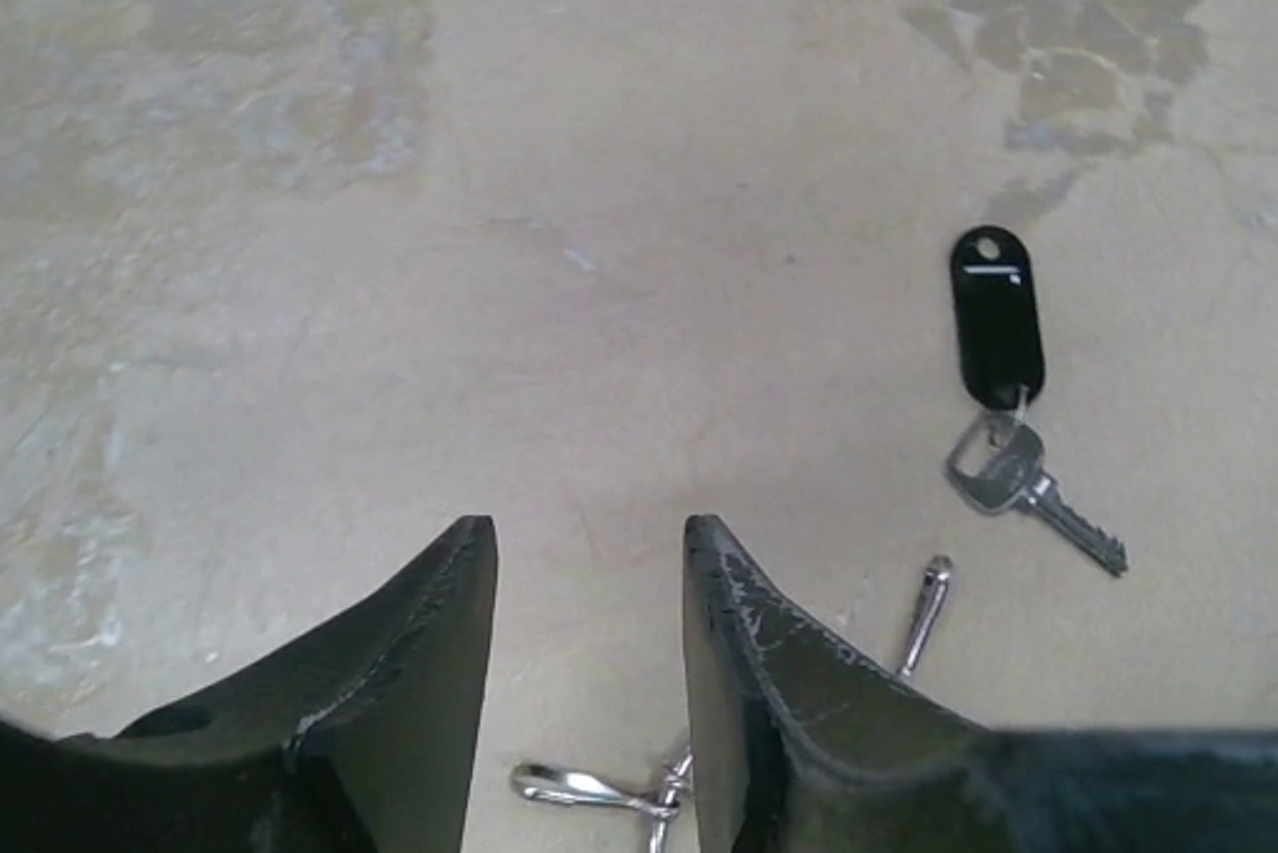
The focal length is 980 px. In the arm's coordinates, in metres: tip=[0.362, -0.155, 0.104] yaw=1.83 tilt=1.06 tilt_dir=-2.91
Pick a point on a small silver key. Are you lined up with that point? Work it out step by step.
Small silver key: pixel (1011, 479)
Where the gripper would land, going straight down: (583, 560)
Error right in the image ~ 0.107 m
Error up in the image ~ 0.020 m
Image right, in the arm's axes = (cos(yaw), sin(yaw)) = (cos(1.83), sin(1.83)) = (-0.256, 0.967)
Image up, in the arm's axes = (-sin(yaw), cos(yaw)) = (-0.967, -0.256)
Move = error right * image right + error up * image up = 0.107 * (-0.256, 0.967) + 0.020 * (-0.967, -0.256) = (-0.047, 0.098) m
Goal = tip + move = (0.362, -0.155) + (-0.047, 0.098) = (0.315, -0.057) m
Distance to move = sqrt((-0.047)**2 + 0.098**2) = 0.109 m
Lined up (within 0.02 m)? 0.109 >= 0.02, so no
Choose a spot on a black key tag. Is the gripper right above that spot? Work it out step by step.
Black key tag: pixel (994, 288)
Where the gripper would land, going straight down: (583, 560)
Error right in the image ~ 0.105 m
Error up in the image ~ 0.069 m
Image right, in the arm's axes = (cos(yaw), sin(yaw)) = (cos(1.83), sin(1.83)) = (-0.256, 0.967)
Image up, in the arm's axes = (-sin(yaw), cos(yaw)) = (-0.967, -0.256)
Move = error right * image right + error up * image up = 0.105 * (-0.256, 0.967) + 0.069 * (-0.967, -0.256) = (-0.094, 0.084) m
Goal = tip + move = (0.362, -0.155) + (-0.094, 0.084) = (0.268, -0.071) m
Distance to move = sqrt((-0.094)**2 + 0.084**2) = 0.126 m
Lined up (within 0.02 m)? 0.126 >= 0.02, so no
